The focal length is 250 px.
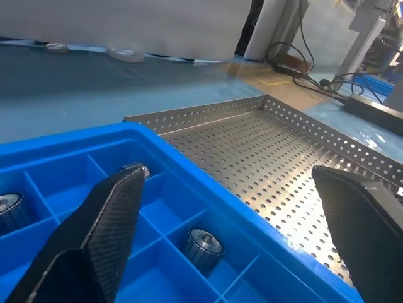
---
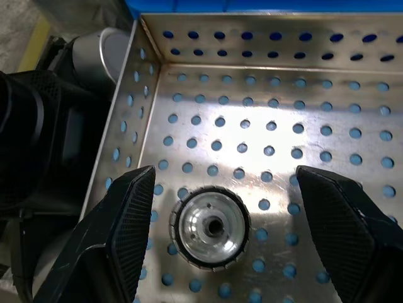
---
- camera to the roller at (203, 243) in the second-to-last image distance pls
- roughly 19.6 centimetres
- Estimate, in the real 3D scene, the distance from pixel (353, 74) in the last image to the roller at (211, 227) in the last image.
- roughly 11.8 centimetres
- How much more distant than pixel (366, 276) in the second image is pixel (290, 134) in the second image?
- roughly 7.5 centimetres
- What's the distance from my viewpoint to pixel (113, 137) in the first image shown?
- roughly 24.6 centimetres
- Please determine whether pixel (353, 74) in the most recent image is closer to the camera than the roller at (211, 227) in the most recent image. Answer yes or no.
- no
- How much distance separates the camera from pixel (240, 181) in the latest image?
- roughly 13.2 centimetres
